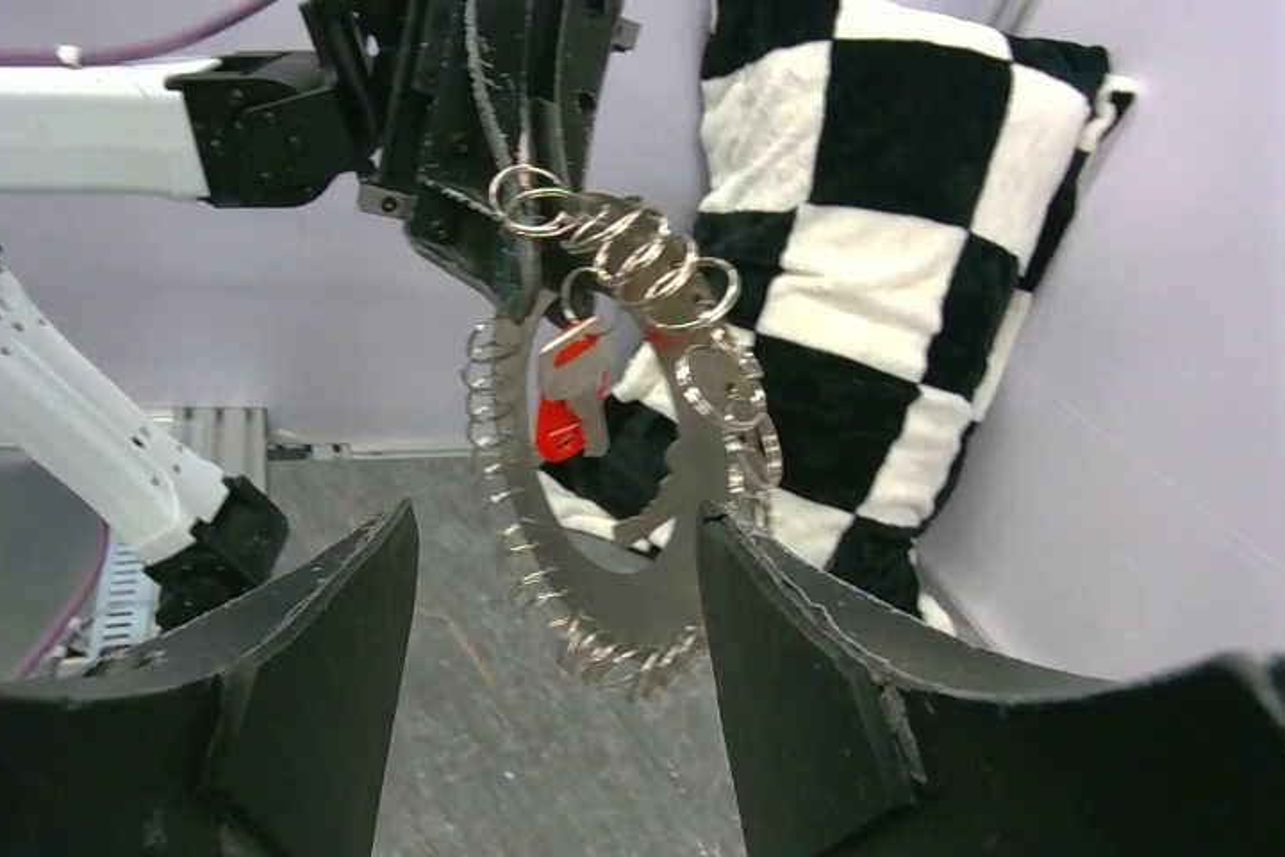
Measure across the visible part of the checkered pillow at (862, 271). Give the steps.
True size ≈ 34.7 cm
Edge pixels: (702, 205), (1016, 335)
Size in pixels = √((1016 - 702)² + (335 - 205)²) = 340 px
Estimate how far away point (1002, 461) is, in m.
0.826
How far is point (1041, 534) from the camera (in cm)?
78.4
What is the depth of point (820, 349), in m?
0.697
